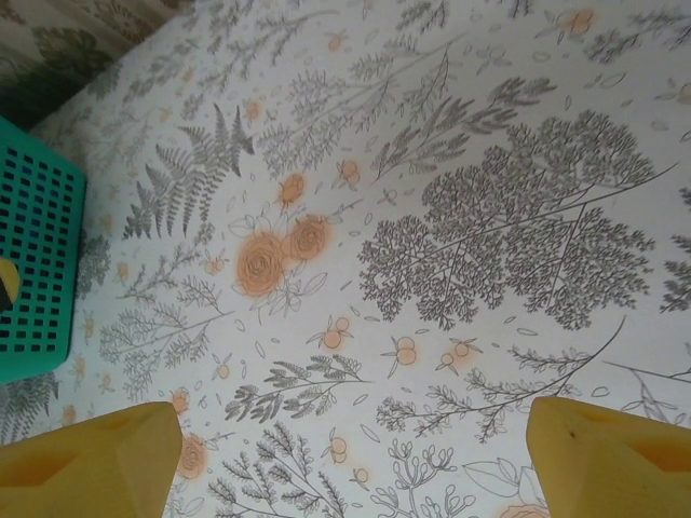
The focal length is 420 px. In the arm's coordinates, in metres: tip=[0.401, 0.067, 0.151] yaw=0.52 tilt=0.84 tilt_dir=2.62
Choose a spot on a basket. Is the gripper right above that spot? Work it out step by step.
Basket: pixel (41, 186)
Where the gripper would land: (485, 389)
Error right in the picture ≈ -0.352 m
Error up in the picture ≈ 0.172 m
Picture right, in the arm's axes = (cos(yaw), sin(yaw)) = (cos(0.52), sin(0.52)) = (0.868, 0.497)
Picture up, in the arm's axes = (-sin(yaw), cos(yaw)) = (-0.497, 0.868)
Move = error right × picture right + error up × picture up = -0.352 × (0.868, 0.497) + 0.172 × (-0.497, 0.868) = (-0.391, -0.026) m
Target = tip + move = (0.401, 0.067) + (-0.391, -0.026) = (0.010, 0.041) m
Length of the move = √((-0.391)² + (-0.026)²) = 0.392 m
Lined up (within 0.02 m)? 0.392 ≥ 0.02, so no
